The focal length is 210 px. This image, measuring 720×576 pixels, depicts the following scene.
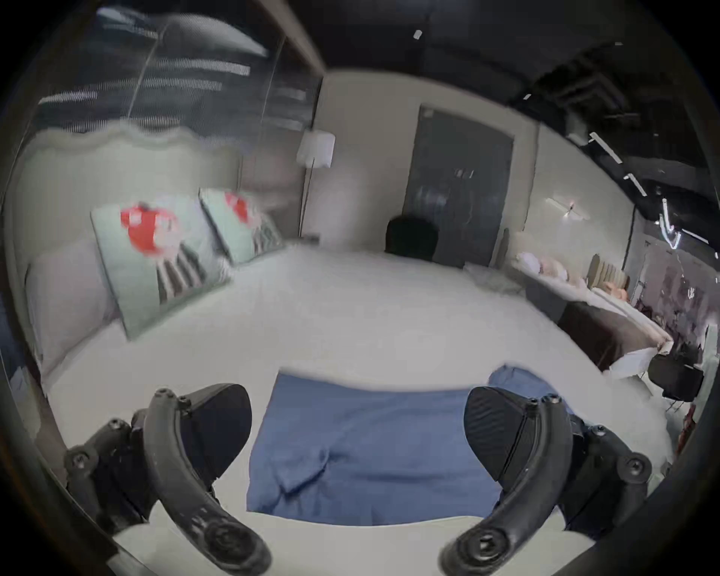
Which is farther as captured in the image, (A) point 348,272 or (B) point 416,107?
(B) point 416,107

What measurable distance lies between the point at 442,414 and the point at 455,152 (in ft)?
9.889

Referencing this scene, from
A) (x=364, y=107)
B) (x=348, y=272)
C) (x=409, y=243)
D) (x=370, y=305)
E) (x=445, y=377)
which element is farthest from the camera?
(x=364, y=107)

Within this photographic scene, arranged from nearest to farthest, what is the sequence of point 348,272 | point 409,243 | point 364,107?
1. point 348,272
2. point 409,243
3. point 364,107

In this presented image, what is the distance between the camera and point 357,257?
3.911 feet

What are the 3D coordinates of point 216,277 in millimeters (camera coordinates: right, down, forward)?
(-464, -32, 589)

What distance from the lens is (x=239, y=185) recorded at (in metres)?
1.268

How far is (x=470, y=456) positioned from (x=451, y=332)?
15.29 inches

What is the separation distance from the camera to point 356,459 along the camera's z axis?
0.769 feet

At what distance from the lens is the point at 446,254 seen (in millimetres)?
2818

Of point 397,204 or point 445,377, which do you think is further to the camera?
point 397,204

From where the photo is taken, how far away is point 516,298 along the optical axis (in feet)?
3.214

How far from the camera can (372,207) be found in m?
2.643

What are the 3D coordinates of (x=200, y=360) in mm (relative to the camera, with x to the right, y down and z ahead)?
(-323, 148, 334)

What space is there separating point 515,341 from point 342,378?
580mm

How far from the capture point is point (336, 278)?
0.845 metres

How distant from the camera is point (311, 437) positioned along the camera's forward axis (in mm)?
259

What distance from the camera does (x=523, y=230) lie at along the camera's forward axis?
2515mm

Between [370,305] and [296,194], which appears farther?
[296,194]

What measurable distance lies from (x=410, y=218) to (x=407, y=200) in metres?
0.842

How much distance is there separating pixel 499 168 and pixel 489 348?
9.727 feet

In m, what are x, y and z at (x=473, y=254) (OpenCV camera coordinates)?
(1.614, -0.476, 2.774)

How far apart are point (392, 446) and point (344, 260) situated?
92.2cm
